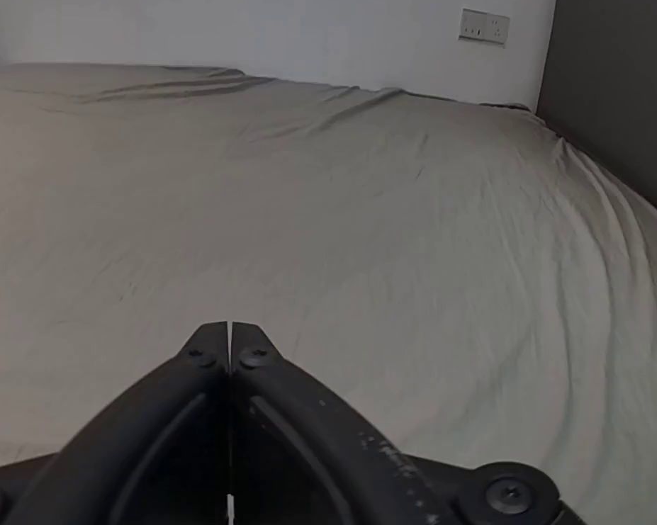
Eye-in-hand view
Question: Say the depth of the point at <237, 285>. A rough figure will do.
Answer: Around 45 cm.

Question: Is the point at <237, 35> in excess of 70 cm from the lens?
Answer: Yes.

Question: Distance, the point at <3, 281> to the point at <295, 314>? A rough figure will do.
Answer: Around 33 cm.

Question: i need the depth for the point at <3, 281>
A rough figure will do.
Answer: Around 36 cm.

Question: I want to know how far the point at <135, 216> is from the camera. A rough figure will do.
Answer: Around 50 cm.

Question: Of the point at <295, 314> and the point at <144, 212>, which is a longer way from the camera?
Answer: The point at <144, 212>.

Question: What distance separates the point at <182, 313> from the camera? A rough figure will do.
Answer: Around 40 cm.

